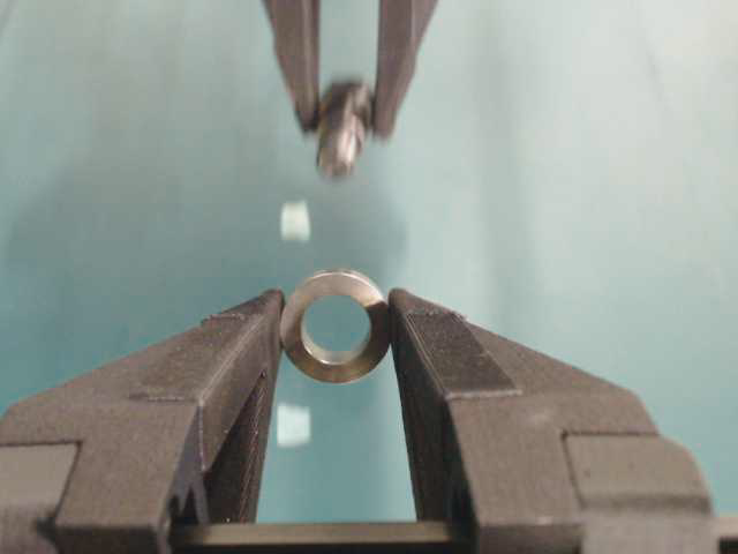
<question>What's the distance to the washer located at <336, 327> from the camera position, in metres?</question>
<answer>0.295 metres</answer>
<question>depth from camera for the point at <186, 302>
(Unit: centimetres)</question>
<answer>29.6 centimetres</answer>
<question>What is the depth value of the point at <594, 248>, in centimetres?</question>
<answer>32.1 centimetres</answer>
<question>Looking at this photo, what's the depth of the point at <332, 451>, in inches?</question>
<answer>10.6 inches</answer>
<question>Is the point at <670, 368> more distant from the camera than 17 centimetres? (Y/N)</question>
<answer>Y</answer>
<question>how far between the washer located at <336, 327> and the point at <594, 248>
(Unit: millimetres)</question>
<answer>120 millimetres</answer>
